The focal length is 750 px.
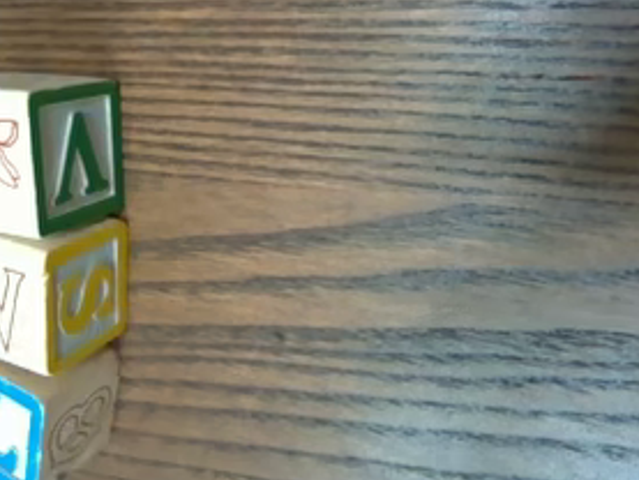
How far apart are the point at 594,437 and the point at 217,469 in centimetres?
8.9

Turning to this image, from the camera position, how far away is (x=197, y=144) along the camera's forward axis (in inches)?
6.40

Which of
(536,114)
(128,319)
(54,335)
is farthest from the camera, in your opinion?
(128,319)

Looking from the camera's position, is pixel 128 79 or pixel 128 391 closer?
pixel 128 79

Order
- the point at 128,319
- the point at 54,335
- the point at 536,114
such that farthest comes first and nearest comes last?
the point at 128,319 > the point at 54,335 > the point at 536,114

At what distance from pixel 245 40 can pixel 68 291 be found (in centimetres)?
6.5

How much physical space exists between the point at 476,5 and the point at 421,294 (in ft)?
0.180

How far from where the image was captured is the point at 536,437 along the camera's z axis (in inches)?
5.96

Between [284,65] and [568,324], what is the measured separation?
2.89 inches

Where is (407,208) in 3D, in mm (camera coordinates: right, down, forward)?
(17, -6, 149)

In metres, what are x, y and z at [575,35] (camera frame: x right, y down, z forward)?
(0.042, -0.034, 0.131)

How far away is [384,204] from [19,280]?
7.7 cm

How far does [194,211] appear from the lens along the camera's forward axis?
16.7 centimetres

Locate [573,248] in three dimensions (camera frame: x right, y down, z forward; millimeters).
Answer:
(45, 2, 140)

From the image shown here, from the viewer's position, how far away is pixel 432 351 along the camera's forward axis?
15.5 cm

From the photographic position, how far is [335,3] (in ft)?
0.472

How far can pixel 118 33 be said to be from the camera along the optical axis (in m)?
0.163

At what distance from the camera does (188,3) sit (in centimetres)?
15.5

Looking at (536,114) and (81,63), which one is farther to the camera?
(81,63)

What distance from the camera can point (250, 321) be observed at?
16.9 centimetres

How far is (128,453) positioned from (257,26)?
11.6 cm

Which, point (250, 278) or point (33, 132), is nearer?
point (33, 132)

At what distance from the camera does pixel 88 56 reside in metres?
0.167
